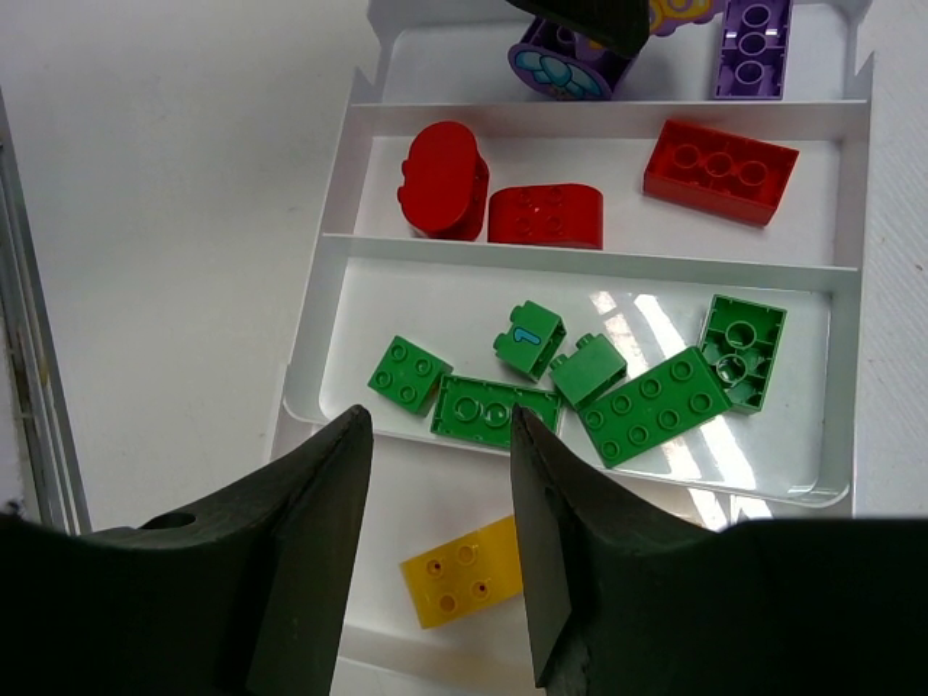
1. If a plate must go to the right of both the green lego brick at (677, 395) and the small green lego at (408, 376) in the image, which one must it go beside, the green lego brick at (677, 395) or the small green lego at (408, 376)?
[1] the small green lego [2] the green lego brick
[2] the green lego brick
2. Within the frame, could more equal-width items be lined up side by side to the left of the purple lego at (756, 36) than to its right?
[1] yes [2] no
[1] yes
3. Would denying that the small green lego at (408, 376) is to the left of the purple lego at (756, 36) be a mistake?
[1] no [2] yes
[2] yes
